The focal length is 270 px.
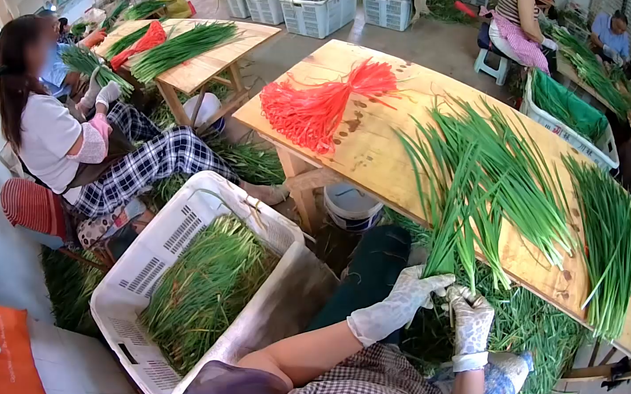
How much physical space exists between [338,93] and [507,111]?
472 millimetres

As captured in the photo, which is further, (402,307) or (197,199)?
(197,199)

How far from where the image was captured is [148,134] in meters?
1.279

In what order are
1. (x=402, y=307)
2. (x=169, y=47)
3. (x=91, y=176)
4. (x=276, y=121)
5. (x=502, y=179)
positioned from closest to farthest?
(x=402, y=307) < (x=502, y=179) < (x=276, y=121) < (x=91, y=176) < (x=169, y=47)

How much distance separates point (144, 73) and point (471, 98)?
1.119m

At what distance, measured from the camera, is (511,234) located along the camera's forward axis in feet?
1.365

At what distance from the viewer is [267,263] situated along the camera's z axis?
104.0 cm

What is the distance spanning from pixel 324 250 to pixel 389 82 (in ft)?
2.405

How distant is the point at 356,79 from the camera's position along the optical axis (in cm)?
62.8

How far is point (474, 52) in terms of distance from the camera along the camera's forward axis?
2138mm

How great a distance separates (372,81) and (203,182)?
65.0cm

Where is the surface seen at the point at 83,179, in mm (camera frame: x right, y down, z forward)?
(-794, -45, 684)

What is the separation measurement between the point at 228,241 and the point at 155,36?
3.508ft

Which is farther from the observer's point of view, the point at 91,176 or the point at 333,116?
the point at 91,176

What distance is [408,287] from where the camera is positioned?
0.376 metres

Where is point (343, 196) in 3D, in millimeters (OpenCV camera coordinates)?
(124, 0, 1213)

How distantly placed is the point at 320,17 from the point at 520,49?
162.2 centimetres

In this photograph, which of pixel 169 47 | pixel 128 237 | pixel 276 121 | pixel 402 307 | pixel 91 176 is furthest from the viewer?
pixel 128 237

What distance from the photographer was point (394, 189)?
1.606 ft

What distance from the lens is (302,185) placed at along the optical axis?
0.708m

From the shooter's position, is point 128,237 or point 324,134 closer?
point 324,134

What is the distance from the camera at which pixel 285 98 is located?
555mm

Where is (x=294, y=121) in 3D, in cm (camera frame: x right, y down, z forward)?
(-4.2, -15.4, 54.2)
